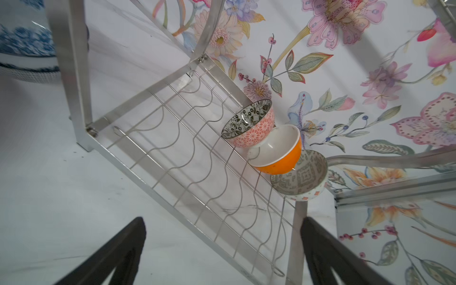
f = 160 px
Query: Check the distance from my fingertips to the grey-patterned bowl at x=300, y=175. Reply in plain English.
Result: 33.6 cm away.
